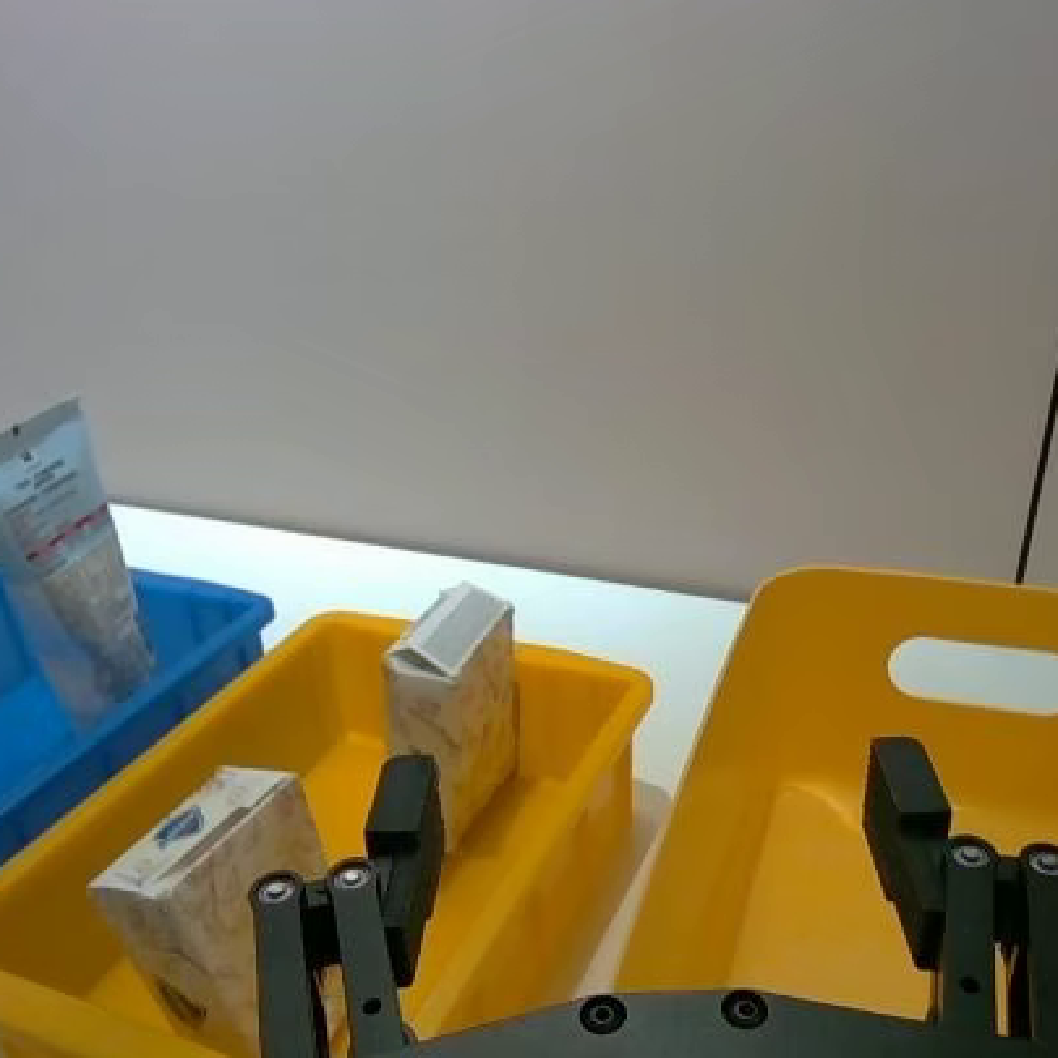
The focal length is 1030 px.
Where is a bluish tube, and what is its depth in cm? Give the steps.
Position in the image: (53, 555)
Endpoints: (8, 595), (120, 543)
Apparent span = √((120 − 8)² + (595 − 543)²) = 123 px
Physical span ≈ 5.4 cm
Distance = focal length × physical span / apparent span = 1030 × 5.4 / 123 = 45.2 cm
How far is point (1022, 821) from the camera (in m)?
0.474
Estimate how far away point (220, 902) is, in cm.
31.9
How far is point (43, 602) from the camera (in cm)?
46.4
